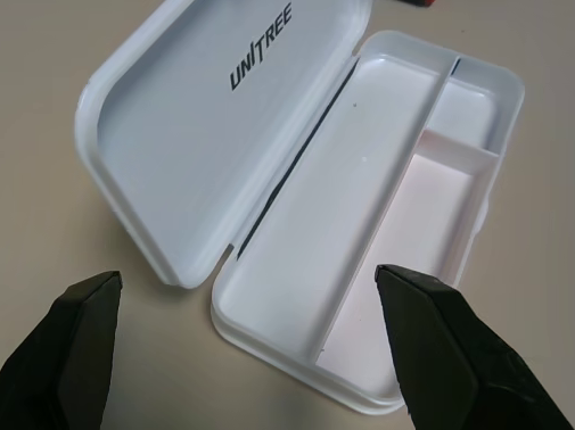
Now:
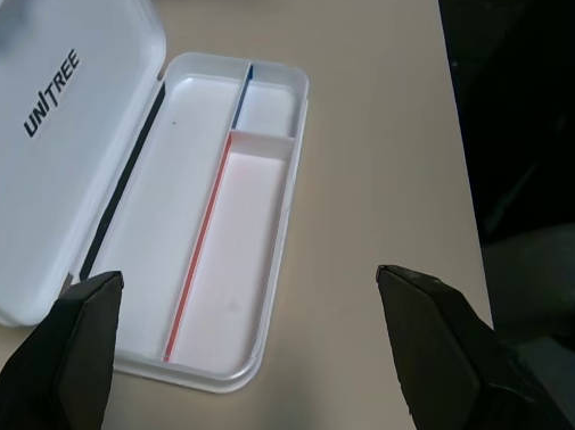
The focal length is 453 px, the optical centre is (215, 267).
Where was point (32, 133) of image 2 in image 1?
[234, 86]
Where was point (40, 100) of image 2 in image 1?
[250, 52]
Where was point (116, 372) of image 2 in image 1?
[255, 358]
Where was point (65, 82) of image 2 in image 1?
[274, 37]
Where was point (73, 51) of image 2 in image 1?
[289, 5]
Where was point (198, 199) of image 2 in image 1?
[371, 195]
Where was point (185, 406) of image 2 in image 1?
[321, 415]
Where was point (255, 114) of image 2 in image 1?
[447, 115]
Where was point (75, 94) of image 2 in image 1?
[279, 52]
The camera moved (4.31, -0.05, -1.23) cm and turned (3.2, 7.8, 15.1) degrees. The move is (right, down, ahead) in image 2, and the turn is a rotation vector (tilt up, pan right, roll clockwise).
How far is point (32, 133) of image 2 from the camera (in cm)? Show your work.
Match in image 1: (234, 86)
Lens distortion: small
Corrected for the turn = (234, 86) rotated by (-3.2, -7.8, -15.1) degrees = (129, 122)
Shift in x = 129 − 32 = 97 px
Pixels from centre = 129 − 215 = -86 px
Depth = (focal length × move right − pixels from centre × move ahead) / shift = (453 × 4.31 − (-86) × (-1.23)) / 97 = (1952.43 − 105.78) / 97 = 1846.65 / 97 = 19.0 cm
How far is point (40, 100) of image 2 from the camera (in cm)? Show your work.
Match in image 1: (250, 52)
Lens distortion: small
Corrected for the turn = (250, 52) rotated by (-3.2, -7.8, -15.1) degrees = (136, 87)
Shift in x = 136 − 40 = 96 px
Pixels from centre = 136 − 215 = -79 px
Depth = (focal length × move right − pixels from centre × move ahead) / shift = (453 × 4.31 − (-79) × (-1.23)) / 96 = (1952.43 − 97.17) / 96 = 1855.26 / 96 = 19.3 cm
